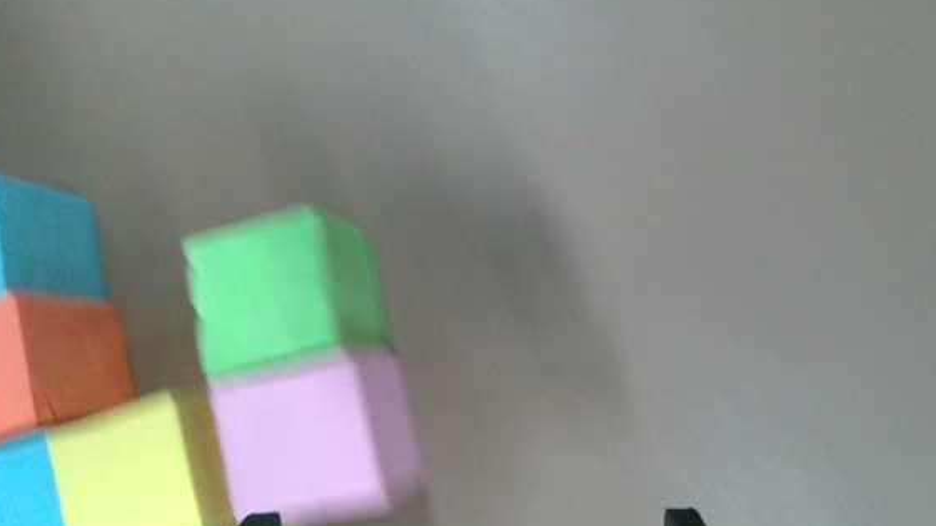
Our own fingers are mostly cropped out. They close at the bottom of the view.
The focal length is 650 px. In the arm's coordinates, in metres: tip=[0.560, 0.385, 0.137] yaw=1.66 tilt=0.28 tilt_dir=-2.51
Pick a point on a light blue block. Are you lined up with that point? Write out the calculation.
Light blue block: pixel (37, 231)
Going straight down, the gripper lands at: (535, 448)
Gap right in the image: about -0.233 m
Gap up in the image: about 0.106 m
Image right, in the arm's axes = (cos(yaw), sin(yaw)) = (cos(1.66), sin(1.66)) = (-0.089, 0.996)
Image up, in the arm's axes = (-sin(yaw), cos(yaw)) = (-0.996, -0.089)
Move = gap right * image right + gap up * image up = -0.233 * (-0.089, 0.996) + 0.106 * (-0.996, -0.089) = (-0.085, -0.242) m
Target = tip + move = (0.560, 0.385) + (-0.085, -0.242) = (0.475, 0.143) m
Length of the move = sqrt((-0.085)^2 + (-0.242)^2) = 0.256 m
Lined up (within 0.02 m)? 0.256 >= 0.02, so no
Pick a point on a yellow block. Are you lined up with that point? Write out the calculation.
Yellow block: pixel (137, 466)
Going straight down, the gripper lands at: (535, 448)
Gap right in the image: about -0.155 m
Gap up in the image: about 0.001 m
Image right, in the arm's axes = (cos(yaw), sin(yaw)) = (cos(1.66), sin(1.66)) = (-0.089, 0.996)
Image up, in the arm's axes = (-sin(yaw), cos(yaw)) = (-0.996, -0.089)
Move = gap right * image right + gap up * image up = -0.155 * (-0.089, 0.996) + 0.001 * (-0.996, -0.089) = (0.013, -0.154) m
Target = tip + move = (0.560, 0.385) + (0.013, -0.154) = (0.573, 0.231) m
Length of the move = sqrt(0.013^2 + (-0.154)^2) = 0.155 m
Lined up (within 0.02 m)? 0.155 >= 0.02, so no
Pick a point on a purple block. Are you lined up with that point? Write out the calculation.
Purple block: pixel (319, 441)
Going straight down, the gripper lands at: (535, 448)
Gap right in the image: about -0.075 m
Gap up in the image: about 0.012 m
Image right, in the arm's axes = (cos(yaw), sin(yaw)) = (cos(1.66), sin(1.66)) = (-0.089, 0.996)
Image up, in the arm's axes = (-sin(yaw), cos(yaw)) = (-0.996, -0.089)
Move = gap right * image right + gap up * image up = -0.075 * (-0.089, 0.996) + 0.012 * (-0.996, -0.089) = (-0.005, -0.076) m
Target = tip + move = (0.560, 0.385) + (-0.005, -0.076) = (0.555, 0.309) m
Length of the move = sqrt((-0.005)^2 + (-0.076)^2) = 0.076 m
Lined up (within 0.02 m)? 0.076 >= 0.02, so no
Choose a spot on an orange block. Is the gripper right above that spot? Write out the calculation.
Orange block: pixel (55, 366)
Going straight down, the gripper lands at: (535, 448)
Gap right in the image: about -0.213 m
Gap up in the image: about 0.042 m
Image right, in the arm's axes = (cos(yaw), sin(yaw)) = (cos(1.66), sin(1.66)) = (-0.089, 0.996)
Image up, in the arm's axes = (-sin(yaw), cos(yaw)) = (-0.996, -0.089)
Move = gap right * image right + gap up * image up = -0.213 * (-0.089, 0.996) + 0.042 * (-0.996, -0.089) = (-0.023, -0.216) m
Target = tip + move = (0.560, 0.385) + (-0.023, -0.216) = (0.537, 0.169) m
Length of the move = sqrt((-0.023)^2 + (-0.216)^2) = 0.217 m
Lined up (within 0.02 m)? 0.217 >= 0.02, so no
